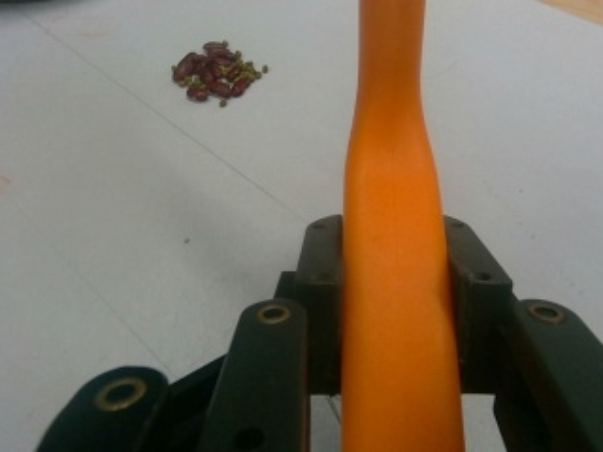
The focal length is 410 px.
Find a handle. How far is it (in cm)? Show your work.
Position in the image: (392, 234)
Edge pixels: (343, 226), (443, 226)
Size in the image = 443 - 343 = 100 px
Real size ~ 2.3 cm
Depth = focal length * real size / size in the image = 410 * 2.3 / 100 = 9.4 cm
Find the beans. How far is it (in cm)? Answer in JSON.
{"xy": [215, 72], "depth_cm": 27.2}
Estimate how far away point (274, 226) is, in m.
0.211
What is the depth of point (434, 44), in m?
0.305
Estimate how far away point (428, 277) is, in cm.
8.6
